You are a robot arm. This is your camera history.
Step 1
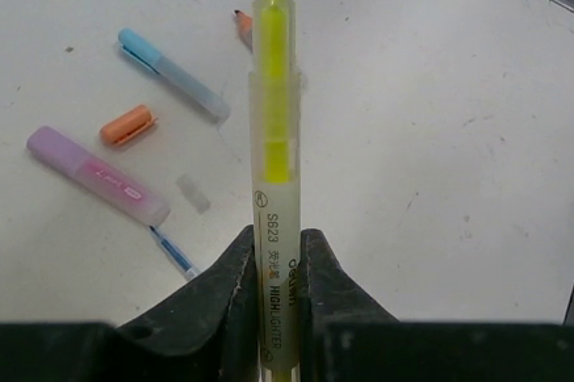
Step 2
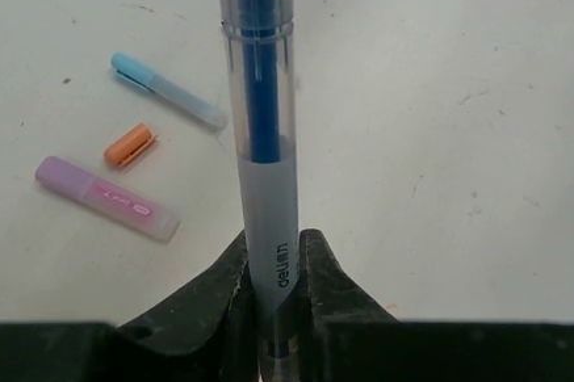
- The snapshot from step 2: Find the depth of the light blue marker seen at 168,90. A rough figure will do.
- 45 cm
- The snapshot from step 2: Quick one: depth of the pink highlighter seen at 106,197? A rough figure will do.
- 40 cm
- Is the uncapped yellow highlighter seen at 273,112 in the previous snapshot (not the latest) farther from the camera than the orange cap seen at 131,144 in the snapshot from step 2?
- No
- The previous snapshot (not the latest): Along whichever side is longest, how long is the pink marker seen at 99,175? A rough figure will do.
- 12 cm
